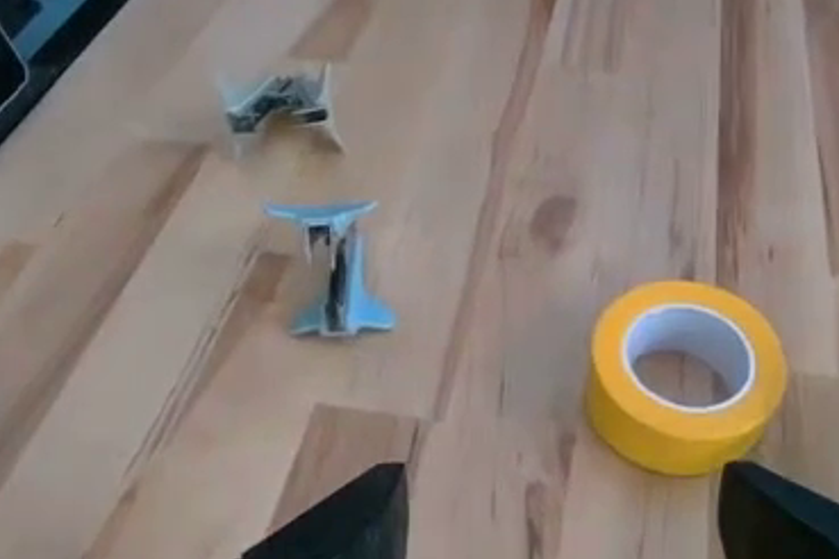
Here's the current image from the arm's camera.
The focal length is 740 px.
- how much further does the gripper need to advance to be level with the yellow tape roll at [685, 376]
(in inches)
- It's 5.8 in.
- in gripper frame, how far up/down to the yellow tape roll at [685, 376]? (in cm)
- You'd move 4.0 cm down.
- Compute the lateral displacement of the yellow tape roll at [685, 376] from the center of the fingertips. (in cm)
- Roughly 5.2 cm to the right.
